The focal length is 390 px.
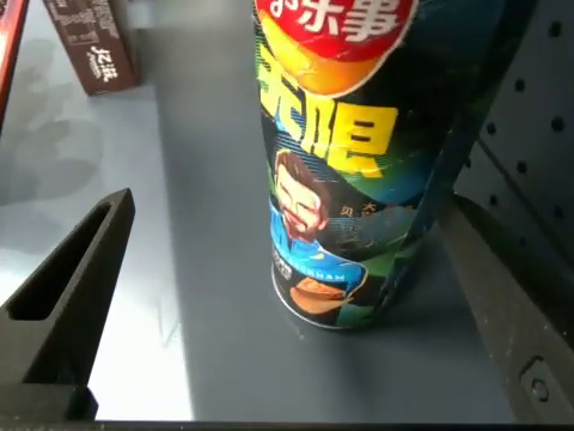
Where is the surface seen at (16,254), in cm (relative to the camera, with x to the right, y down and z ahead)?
(-17.2, 2.5, 23.6)

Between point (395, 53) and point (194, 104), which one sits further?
point (194, 104)

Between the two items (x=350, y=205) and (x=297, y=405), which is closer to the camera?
(x=350, y=205)

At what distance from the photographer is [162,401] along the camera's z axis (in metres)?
0.196

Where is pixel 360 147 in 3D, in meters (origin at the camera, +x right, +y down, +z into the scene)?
(0.018, -0.017, 0.098)

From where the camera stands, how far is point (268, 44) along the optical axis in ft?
0.295

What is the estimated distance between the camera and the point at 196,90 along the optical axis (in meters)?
0.314

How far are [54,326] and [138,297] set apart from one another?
0.548ft

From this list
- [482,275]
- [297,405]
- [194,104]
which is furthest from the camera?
[194,104]

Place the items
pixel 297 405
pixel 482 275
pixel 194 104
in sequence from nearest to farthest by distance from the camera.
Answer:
1. pixel 482 275
2. pixel 297 405
3. pixel 194 104

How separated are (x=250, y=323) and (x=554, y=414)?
0.157 m

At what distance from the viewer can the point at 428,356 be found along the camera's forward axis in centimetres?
20.9

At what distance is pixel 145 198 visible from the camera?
261 mm

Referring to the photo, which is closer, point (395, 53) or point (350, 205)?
point (395, 53)

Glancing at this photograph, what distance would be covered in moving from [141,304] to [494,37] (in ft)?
0.702

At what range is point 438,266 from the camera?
234mm

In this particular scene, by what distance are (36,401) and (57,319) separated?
0.018 meters

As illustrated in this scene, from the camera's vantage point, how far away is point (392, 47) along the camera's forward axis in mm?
76

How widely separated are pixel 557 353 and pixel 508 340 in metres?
0.015

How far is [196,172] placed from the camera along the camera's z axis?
0.272m

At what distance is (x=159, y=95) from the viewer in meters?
0.312

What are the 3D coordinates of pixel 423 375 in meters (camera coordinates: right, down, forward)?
(0.069, 0.081, 0.204)

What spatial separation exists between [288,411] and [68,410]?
153 mm
